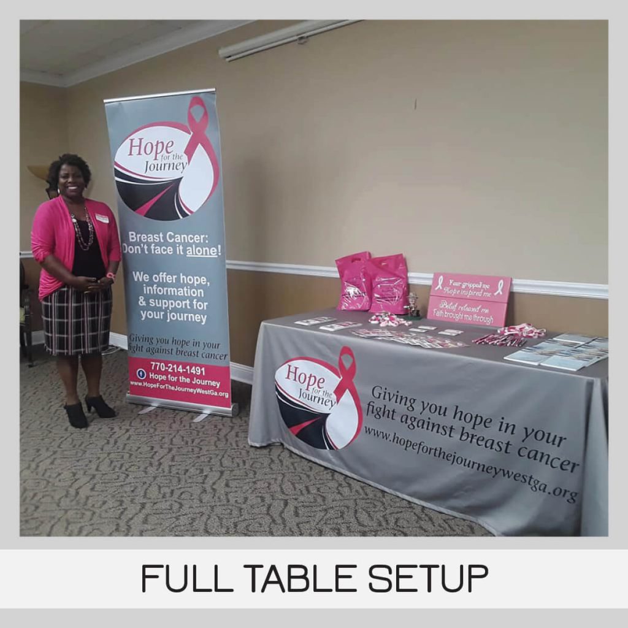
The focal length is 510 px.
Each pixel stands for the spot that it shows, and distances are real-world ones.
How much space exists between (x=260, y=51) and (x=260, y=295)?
1.60 meters

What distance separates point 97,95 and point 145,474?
3766mm

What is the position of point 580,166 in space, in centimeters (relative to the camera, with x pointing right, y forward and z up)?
(115, 221, 64)

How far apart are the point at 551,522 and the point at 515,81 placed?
1.87 m

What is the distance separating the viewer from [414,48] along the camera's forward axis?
2.62 m

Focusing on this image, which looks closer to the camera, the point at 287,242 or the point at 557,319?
the point at 557,319

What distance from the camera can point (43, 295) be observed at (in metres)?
2.83

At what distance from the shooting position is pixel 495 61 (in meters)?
2.38

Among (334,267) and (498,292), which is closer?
(498,292)

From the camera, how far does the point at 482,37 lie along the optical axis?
7.86 feet

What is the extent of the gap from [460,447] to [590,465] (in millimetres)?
458

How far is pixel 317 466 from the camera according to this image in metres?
2.44

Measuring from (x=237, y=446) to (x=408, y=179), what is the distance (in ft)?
5.49

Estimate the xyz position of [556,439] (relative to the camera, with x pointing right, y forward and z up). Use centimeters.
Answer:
(81, 169, -42)

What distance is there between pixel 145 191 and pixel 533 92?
210cm

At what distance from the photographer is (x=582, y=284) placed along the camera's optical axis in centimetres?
224

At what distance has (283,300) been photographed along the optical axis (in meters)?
3.47

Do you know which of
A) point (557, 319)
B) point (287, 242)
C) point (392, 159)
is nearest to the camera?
point (557, 319)

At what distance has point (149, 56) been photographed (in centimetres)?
403

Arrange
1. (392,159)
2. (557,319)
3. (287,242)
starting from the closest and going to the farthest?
1. (557,319)
2. (392,159)
3. (287,242)

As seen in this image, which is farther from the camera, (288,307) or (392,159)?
(288,307)

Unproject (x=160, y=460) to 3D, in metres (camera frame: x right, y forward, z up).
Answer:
(-0.76, 2.51, -0.72)

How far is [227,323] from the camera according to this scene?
2955 mm
